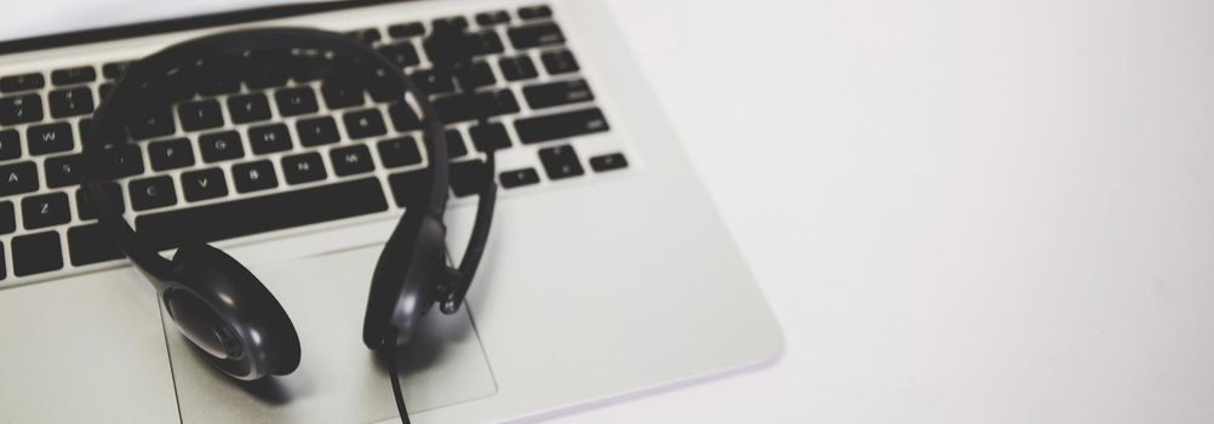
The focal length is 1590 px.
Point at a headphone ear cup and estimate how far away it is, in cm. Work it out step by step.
Location: (406, 280)
Edge pixels: (378, 349), (429, 216)
Span in the image = √((429 - 378)² + (349 - 216)²) = 142 px
Physical span ≈ 5.0 cm
Distance = focal length × physical span / span in the image = 1590 × 5.0 / 142 = 56.0 cm
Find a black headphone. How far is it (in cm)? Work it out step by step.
Location: (219, 276)
Edge pixels: (92, 126), (461, 302)
Span in the image = √((461 - 92)² + (302 - 126)²) = 409 px
Physical span ≈ 14.3 cm
Distance = focal length × physical span / span in the image = 1590 × 14.3 / 409 = 55.6 cm
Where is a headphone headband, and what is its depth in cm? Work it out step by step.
Location: (217, 46)
Edge pixels: (86, 144), (414, 86)
Span in the image = √((414 - 86)² + (144 - 86)²) = 333 px
Physical span ≈ 13.0 cm
Distance = focal length × physical span / span in the image = 1590 × 13.0 / 333 = 62.1 cm
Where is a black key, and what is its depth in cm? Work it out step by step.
Location: (263, 215)
Edge pixels: (139, 231), (383, 194)
Span in the image = √((383 - 139)² + (231 - 194)²) = 247 px
Physical span ≈ 9.5 cm
Distance = focal length × physical span / span in the image = 1590 × 9.5 / 247 = 61.2 cm
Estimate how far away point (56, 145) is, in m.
0.62
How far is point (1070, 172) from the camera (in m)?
0.74
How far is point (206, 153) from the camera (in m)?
0.62
